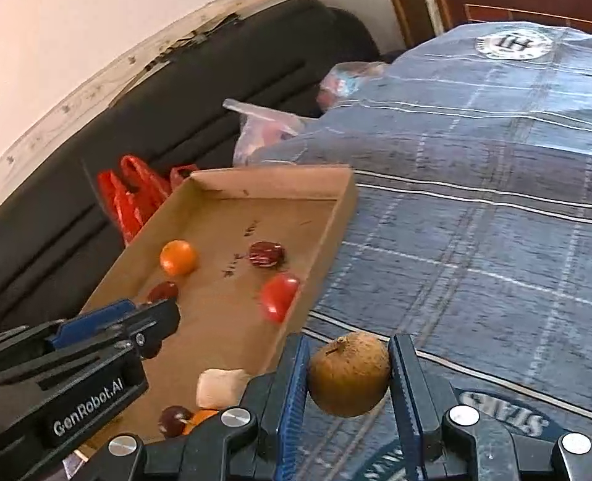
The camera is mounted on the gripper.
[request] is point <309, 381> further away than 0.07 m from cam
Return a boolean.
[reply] true
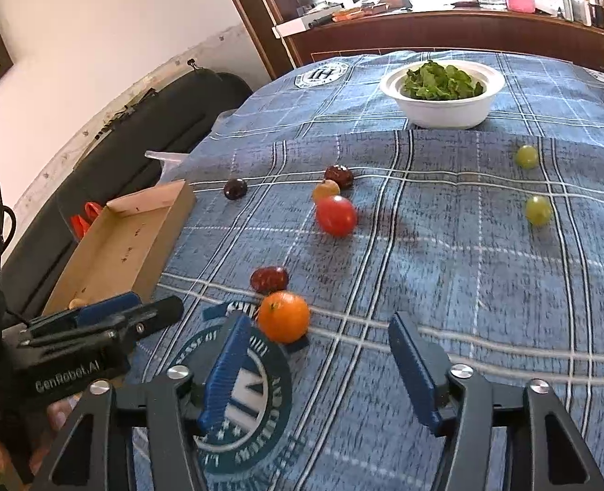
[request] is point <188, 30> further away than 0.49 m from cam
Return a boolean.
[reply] true
